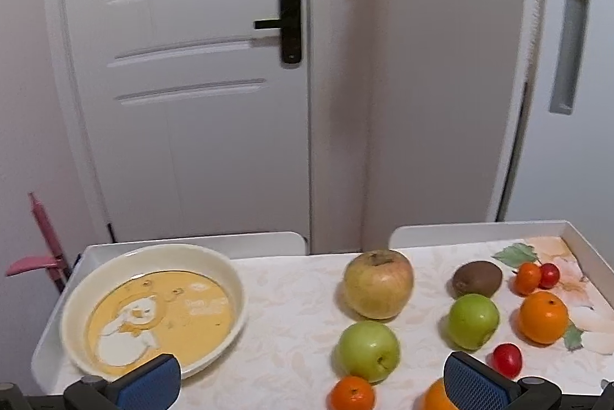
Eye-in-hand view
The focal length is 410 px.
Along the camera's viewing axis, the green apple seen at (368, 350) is 33.7 centimetres out.
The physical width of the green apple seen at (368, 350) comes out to 5.5 centimetres.
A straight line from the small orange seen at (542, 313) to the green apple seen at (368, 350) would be 19.5 centimetres long.
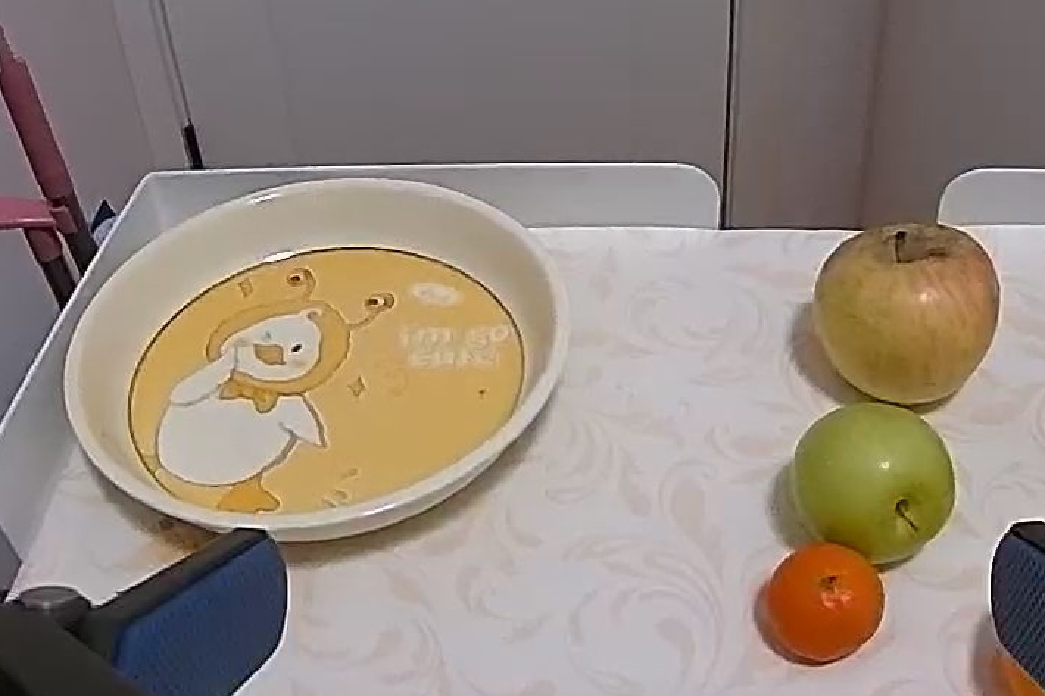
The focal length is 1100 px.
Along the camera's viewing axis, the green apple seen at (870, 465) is 34.7 centimetres out.
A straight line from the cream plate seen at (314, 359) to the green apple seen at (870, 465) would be 23.2 centimetres long.
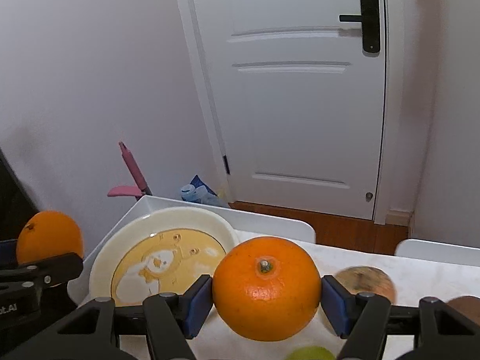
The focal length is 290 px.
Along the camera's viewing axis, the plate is 39.1 centimetres out.
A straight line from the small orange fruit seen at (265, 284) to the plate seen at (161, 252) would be 30.8 centimetres long.
